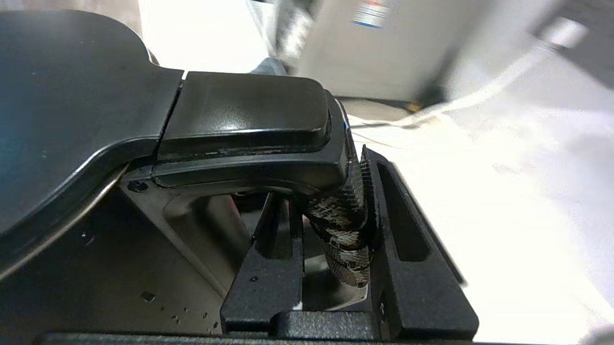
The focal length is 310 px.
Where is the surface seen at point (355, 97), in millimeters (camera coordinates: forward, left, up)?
(641, -98, 159)

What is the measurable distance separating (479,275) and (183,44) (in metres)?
0.691

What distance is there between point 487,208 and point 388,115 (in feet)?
0.903

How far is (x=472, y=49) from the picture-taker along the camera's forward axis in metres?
0.602

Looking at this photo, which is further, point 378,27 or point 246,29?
point 246,29

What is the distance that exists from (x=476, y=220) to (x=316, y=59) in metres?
0.408

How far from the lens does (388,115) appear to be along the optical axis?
0.682 meters

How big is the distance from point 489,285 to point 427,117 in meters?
0.390

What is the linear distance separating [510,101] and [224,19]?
0.653m

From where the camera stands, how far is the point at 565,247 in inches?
20.76

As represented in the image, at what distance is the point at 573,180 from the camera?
50.4 cm

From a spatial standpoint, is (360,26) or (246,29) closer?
(360,26)

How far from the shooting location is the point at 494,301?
44.5 centimetres

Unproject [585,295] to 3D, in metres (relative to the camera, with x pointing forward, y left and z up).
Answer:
(0.496, -0.453, -0.201)

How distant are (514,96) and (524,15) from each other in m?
0.135

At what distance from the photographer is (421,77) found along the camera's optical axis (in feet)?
2.164

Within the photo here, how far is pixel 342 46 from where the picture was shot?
527 mm

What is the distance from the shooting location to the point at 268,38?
0.589m

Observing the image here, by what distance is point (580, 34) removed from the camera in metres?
0.461

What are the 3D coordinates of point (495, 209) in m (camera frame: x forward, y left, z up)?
(0.582, -0.357, -0.070)
